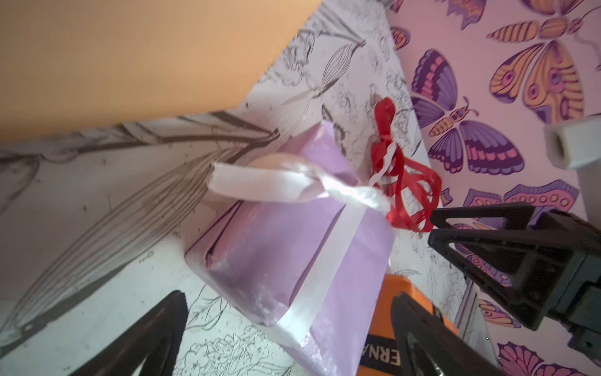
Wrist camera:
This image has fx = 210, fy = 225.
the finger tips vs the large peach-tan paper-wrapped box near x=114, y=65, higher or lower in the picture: Lower
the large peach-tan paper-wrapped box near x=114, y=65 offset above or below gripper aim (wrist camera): Up by 90 mm
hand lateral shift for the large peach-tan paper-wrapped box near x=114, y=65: Left by 82 mm
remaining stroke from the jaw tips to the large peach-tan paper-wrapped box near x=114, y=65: 48 mm
